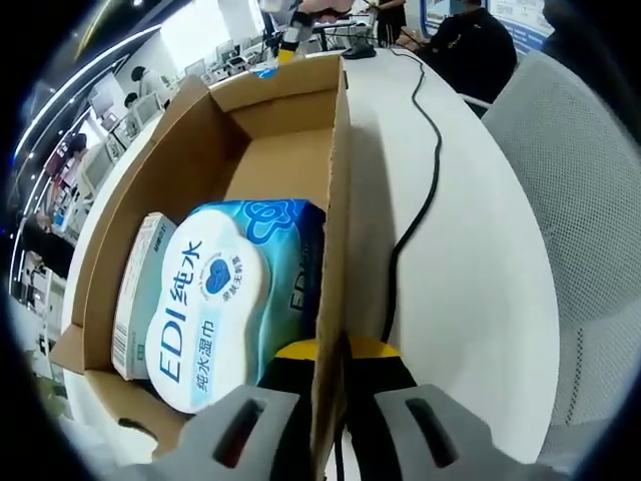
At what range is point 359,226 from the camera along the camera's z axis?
0.15 metres

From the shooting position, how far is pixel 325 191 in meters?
0.17

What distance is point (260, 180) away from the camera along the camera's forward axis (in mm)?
192

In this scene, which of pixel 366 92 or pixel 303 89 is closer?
pixel 303 89

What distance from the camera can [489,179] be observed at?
0.515 feet

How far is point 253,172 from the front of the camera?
20.0cm

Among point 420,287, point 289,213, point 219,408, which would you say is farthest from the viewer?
point 420,287

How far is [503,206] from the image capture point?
142 mm

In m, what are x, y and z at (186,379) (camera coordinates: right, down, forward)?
(-0.066, 0.061, 0.063)

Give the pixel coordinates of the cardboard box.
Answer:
[337,230]

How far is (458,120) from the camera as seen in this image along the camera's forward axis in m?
0.20

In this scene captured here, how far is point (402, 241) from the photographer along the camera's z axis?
0.462 ft

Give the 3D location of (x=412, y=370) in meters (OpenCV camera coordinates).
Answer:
(0.047, 0.076, 0.104)

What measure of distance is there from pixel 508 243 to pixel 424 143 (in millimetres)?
128

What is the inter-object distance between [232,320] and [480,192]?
0.20 m

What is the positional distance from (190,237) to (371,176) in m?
0.15

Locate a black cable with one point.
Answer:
[426,205]

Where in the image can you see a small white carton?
(138, 291)

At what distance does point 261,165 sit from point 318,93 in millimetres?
97

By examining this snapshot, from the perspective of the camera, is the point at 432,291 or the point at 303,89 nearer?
the point at 432,291

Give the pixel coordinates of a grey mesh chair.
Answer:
(580, 200)
